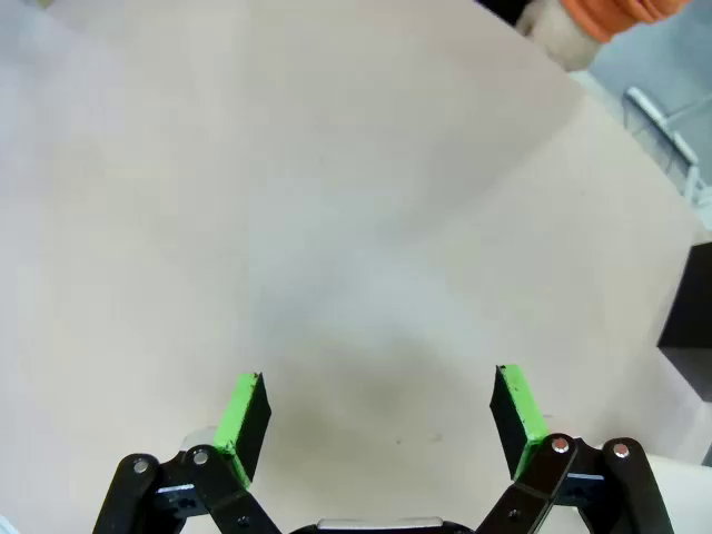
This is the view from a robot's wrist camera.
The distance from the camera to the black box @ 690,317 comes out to twenty-five centimetres.
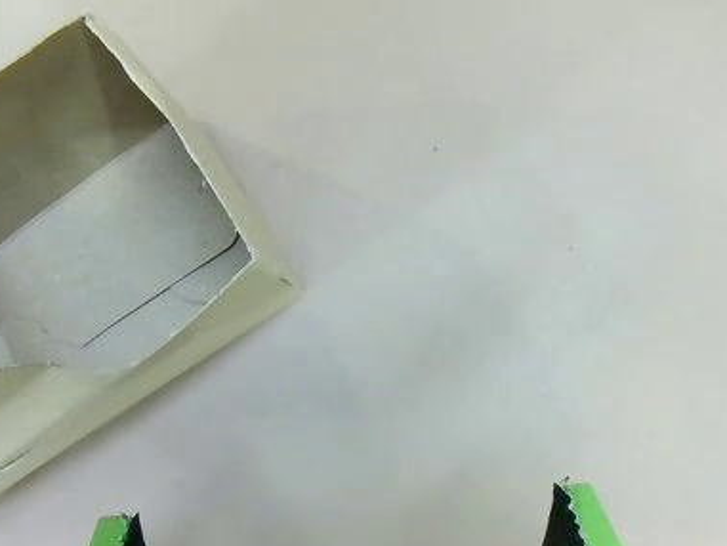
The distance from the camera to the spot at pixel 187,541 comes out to twenty-three centimetres.
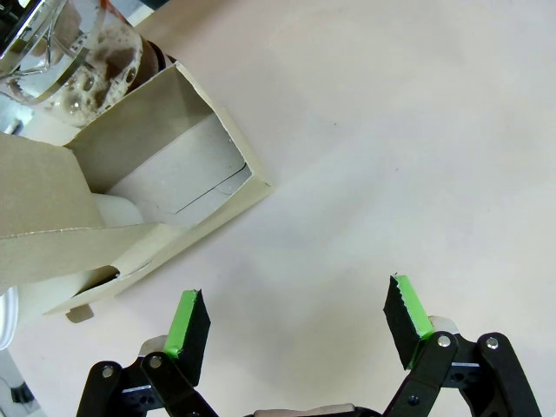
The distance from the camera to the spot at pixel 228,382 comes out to twenty-four centimetres.
